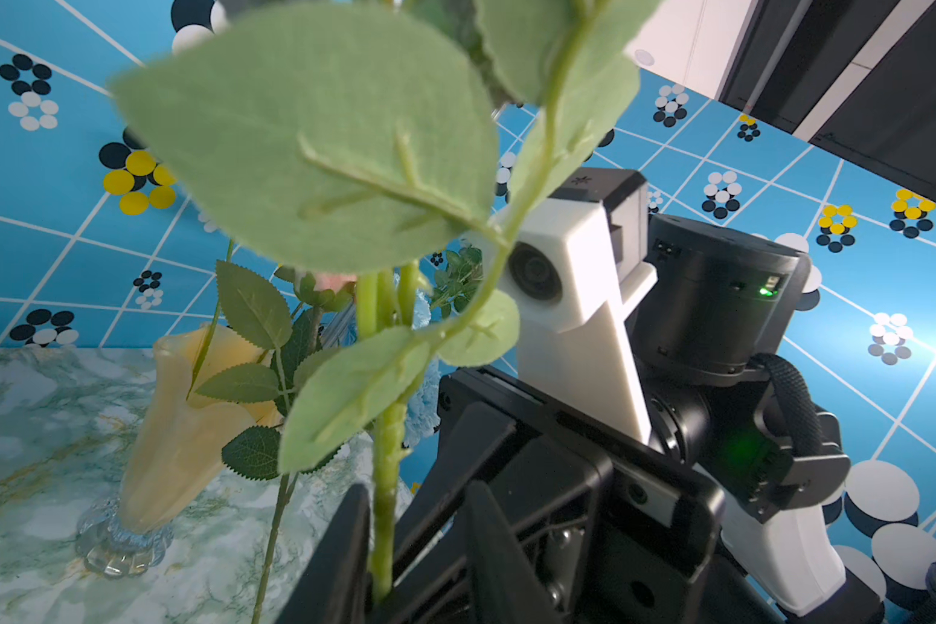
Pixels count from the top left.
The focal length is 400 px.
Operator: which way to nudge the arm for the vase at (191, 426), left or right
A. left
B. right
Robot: A
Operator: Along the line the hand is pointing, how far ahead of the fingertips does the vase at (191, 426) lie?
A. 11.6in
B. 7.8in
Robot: B
